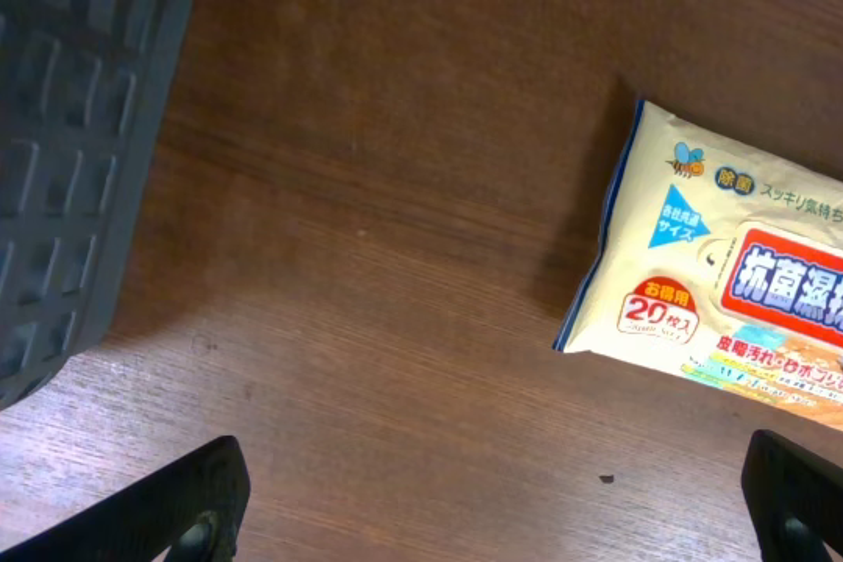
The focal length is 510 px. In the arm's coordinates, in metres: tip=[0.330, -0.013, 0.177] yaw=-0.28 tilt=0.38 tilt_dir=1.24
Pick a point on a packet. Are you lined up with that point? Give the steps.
Packet: at (776, 288)
Where the gripper would land: (489, 317)
Gap right in the picture ≈ 0.145 m
Gap up in the picture ≈ 0.021 m
Picture right, in the arm's axes = (cos(yaw), sin(yaw)) = (cos(-0.28), sin(-0.28)) = (0.961, -0.276)
Picture up, in the arm's axes = (-sin(yaw), cos(yaw)) = (0.276, 0.961)
Move = gap right × picture right + gap up × picture up = 0.145 × (0.961, -0.276) + 0.021 × (0.276, 0.961) = (0.145, -0.020) m
Goal = tip + move = (0.330, -0.013) + (0.145, -0.020) = (0.475, -0.033) m
Distance to move = √(0.145² + (-0.020)²) = 0.146 m
Lined up (within 0.02 m)? 0.146 ≥ 0.02, so no
